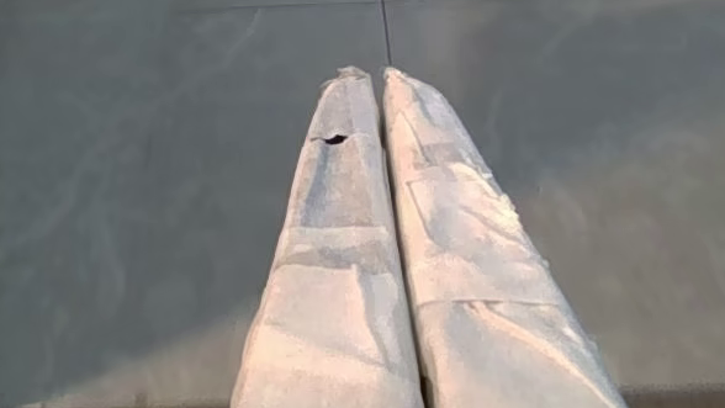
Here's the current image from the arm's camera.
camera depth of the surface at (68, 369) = 82.5 cm
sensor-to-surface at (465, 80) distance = 109.2 cm
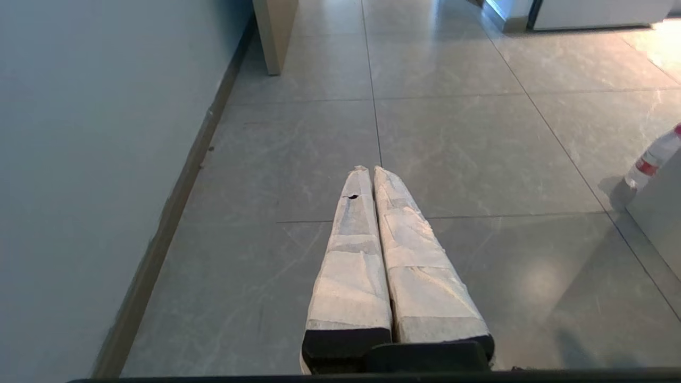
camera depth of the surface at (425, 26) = 185.3 cm
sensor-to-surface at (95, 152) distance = 67.4 cm
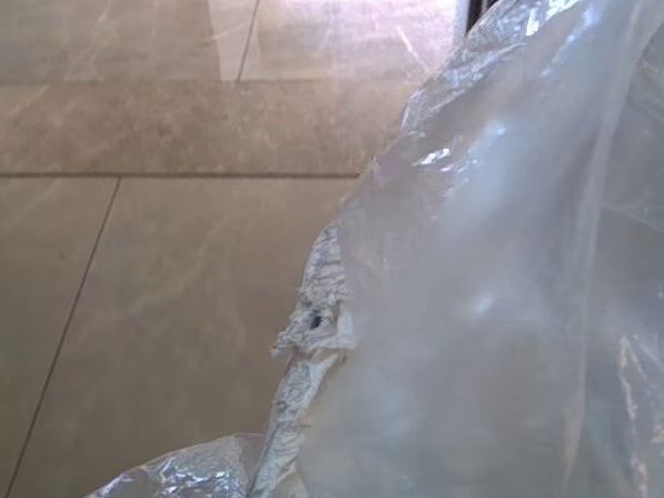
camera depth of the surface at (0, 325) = 95.8 cm
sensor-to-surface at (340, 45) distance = 137.2 cm
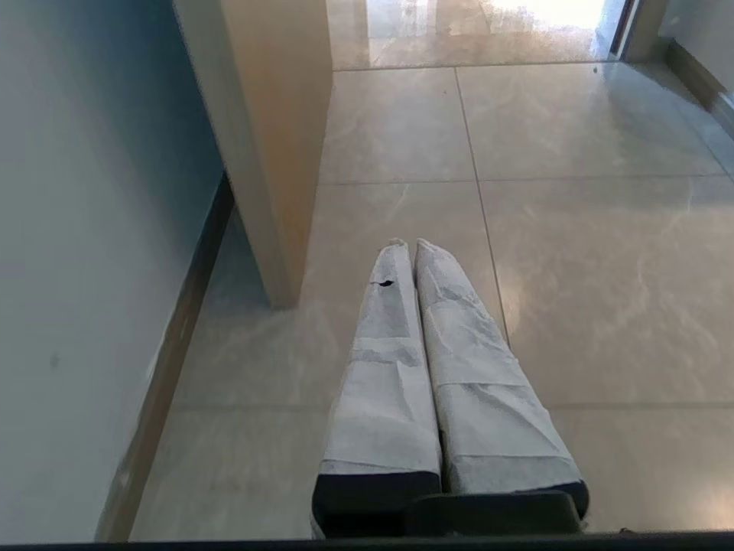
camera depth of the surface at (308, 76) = 117.0 cm
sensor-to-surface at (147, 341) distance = 81.8 cm
